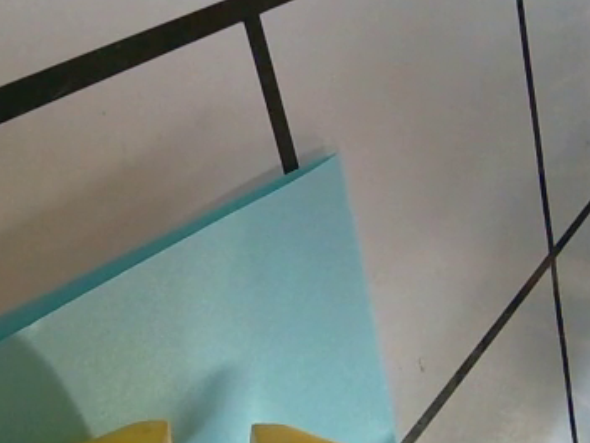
Prompt: Work out how far the spot at (431, 284) is from the camera's viewpoint. Answer in millimeters. Number only.
Response: 155

Prompt: Please identify which of the spot at (354, 307) and the spot at (557, 361) is nearest the camera.
Response: spot at (354, 307)

Prompt: How do the spot at (560, 227) and the spot at (292, 364) compare, which is closer to the camera?
Response: spot at (292, 364)

Prompt: So how far away from us is the spot at (56, 165) in this picture, in millimeters? Number only.
Response: 80

Prompt: How far away from the viewer does the spot at (31, 113) sit, in millimeters? Number only.
Response: 77

Prompt: How far do you reckon the spot at (431, 284) is from the spot at (557, 361), in millimeters? Number only.
Response: 87

Prompt: Estimate how far the spot at (292, 364) lies from the spot at (56, 165) in the physical scene. Answer in millimeters. Number only.
Response: 58

